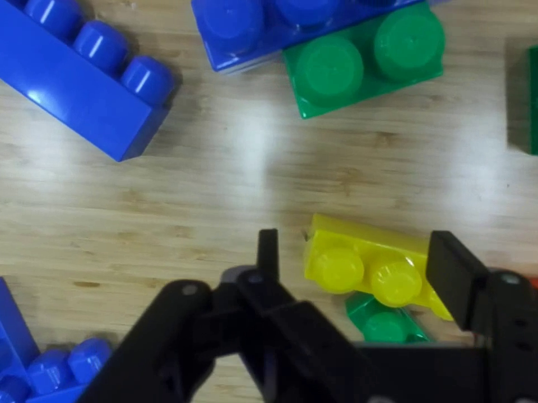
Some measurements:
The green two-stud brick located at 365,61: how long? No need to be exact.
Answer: 58 millimeters
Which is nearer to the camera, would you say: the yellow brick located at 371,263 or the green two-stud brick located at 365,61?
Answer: the green two-stud brick
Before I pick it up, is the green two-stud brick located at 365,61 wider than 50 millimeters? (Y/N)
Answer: N
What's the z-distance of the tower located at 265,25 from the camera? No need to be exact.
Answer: 165 millimeters
